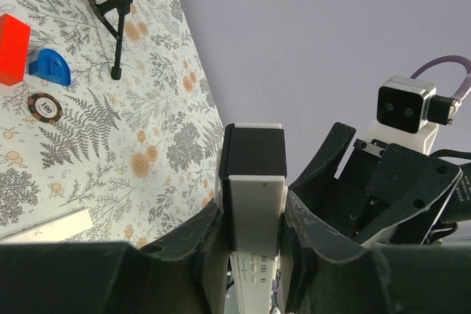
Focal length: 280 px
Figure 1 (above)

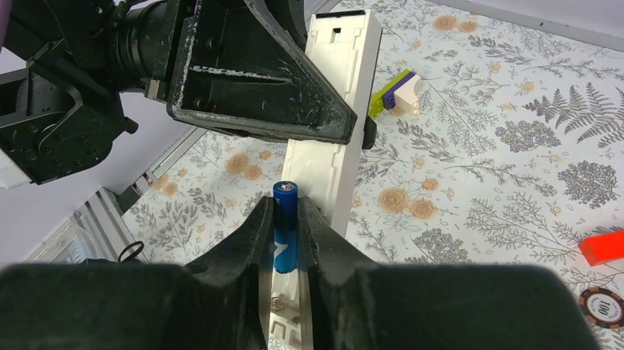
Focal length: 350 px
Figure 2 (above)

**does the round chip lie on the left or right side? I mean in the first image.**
left

